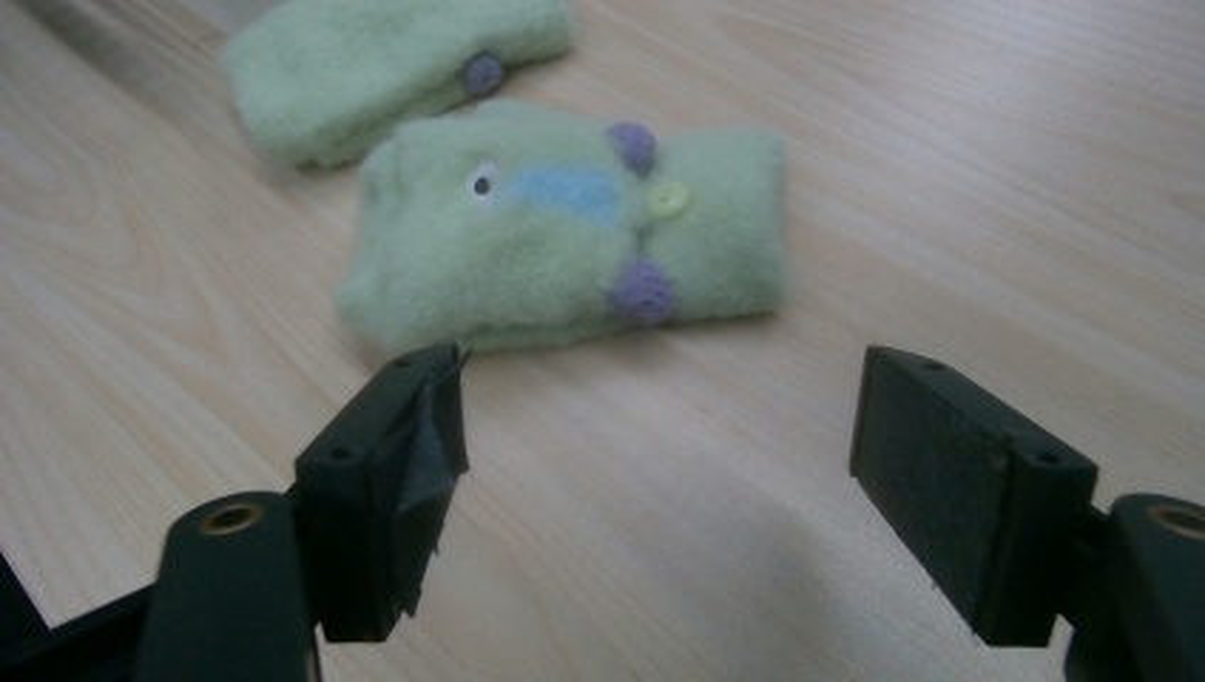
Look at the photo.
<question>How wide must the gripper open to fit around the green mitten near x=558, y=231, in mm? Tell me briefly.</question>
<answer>About 62 millimeters, judging by the image.</answer>
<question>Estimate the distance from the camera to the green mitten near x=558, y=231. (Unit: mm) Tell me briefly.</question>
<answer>Close to 147 millimeters.</answer>
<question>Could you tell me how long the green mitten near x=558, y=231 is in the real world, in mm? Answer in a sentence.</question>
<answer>That's around 113 millimeters.</answer>
